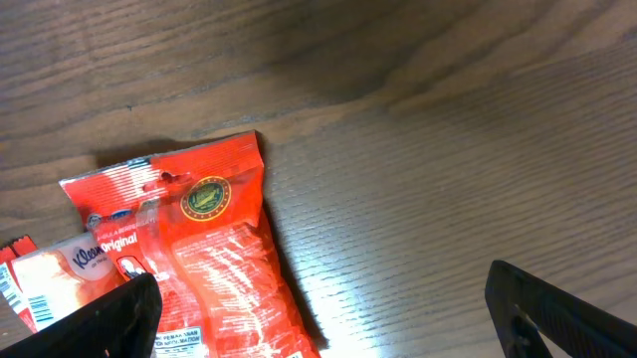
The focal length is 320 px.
> Judging by the photo, is the printed barcode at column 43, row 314 more to the left or more to the right than the red bag at column 169, row 205?
Left.
> Judging by the image, which way, down or up, should the printed barcode go to reach the red bag at column 169, row 205?
Up.
> Is advancing the gripper 14 centimeters too little to take its fingertips up to the red bag at column 169, row 205? Answer yes or no.
No.
